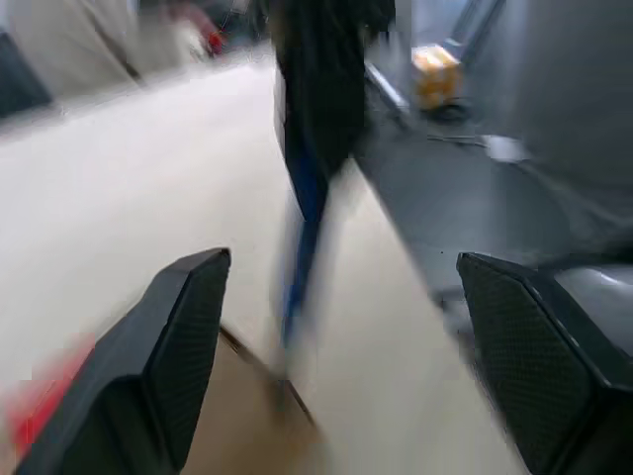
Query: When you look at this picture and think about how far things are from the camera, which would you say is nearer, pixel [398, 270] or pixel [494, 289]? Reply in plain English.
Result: Going with pixel [494, 289].
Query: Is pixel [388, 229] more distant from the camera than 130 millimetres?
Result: Yep.
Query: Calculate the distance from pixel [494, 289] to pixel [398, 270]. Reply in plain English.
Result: Somewhere around 175 millimetres.
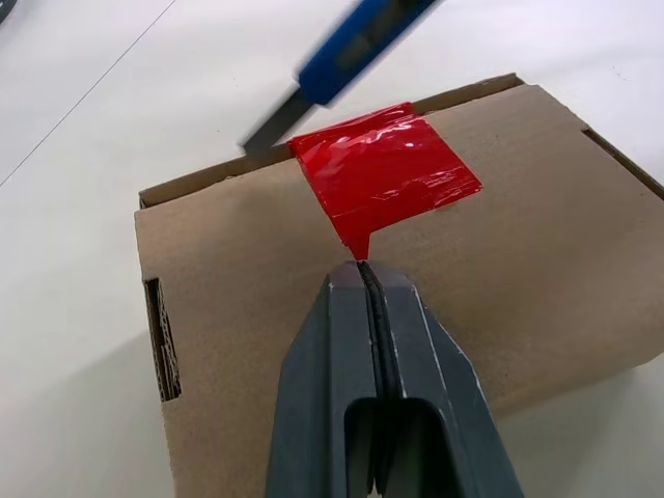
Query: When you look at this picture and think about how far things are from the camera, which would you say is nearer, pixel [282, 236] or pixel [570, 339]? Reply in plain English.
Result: Going with pixel [570, 339].
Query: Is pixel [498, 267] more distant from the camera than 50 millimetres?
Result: Yep.
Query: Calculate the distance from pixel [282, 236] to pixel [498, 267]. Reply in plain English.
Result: Somewhere around 60 millimetres.
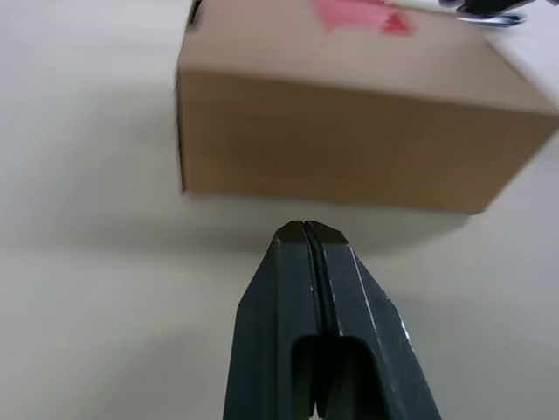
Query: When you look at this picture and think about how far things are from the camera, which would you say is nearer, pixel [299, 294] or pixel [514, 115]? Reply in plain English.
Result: Going with pixel [299, 294].
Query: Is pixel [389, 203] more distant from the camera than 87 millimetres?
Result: Yep.
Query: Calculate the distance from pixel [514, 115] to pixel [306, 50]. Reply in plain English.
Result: Somewhere around 76 millimetres.
